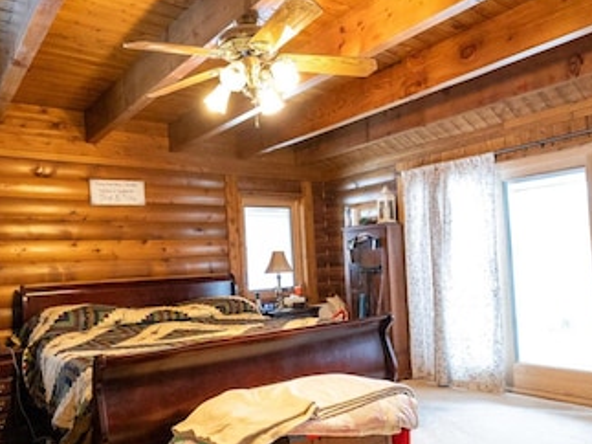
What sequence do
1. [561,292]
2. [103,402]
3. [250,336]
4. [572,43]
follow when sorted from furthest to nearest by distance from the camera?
[561,292] > [572,43] > [250,336] > [103,402]

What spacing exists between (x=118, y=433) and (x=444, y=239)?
3.65m

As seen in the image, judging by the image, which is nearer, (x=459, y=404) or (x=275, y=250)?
(x=459, y=404)

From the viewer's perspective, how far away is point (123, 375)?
7.91ft

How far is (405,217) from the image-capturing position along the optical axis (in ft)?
17.8

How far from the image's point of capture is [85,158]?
15.8ft

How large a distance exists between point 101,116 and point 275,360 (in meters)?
2.83

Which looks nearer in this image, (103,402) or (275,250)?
(103,402)

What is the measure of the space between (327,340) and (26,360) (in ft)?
7.79

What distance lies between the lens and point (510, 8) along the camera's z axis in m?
3.28

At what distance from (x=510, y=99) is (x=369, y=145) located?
168cm

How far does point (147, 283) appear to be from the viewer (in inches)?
194

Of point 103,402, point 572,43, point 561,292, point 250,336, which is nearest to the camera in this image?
point 103,402

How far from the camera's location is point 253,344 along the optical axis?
9.54 feet

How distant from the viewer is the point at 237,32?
243 centimetres

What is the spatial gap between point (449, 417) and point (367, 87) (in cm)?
282

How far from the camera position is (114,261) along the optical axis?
4885 mm

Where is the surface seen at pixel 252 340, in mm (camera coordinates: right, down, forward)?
(-260, 708, 2870)

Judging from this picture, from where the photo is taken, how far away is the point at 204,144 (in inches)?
219

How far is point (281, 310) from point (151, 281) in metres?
1.41

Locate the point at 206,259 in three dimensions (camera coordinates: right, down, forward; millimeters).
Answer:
(-1001, 438, 5463)

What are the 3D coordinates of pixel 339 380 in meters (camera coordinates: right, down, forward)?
(0.25, 0.90, 2.74)
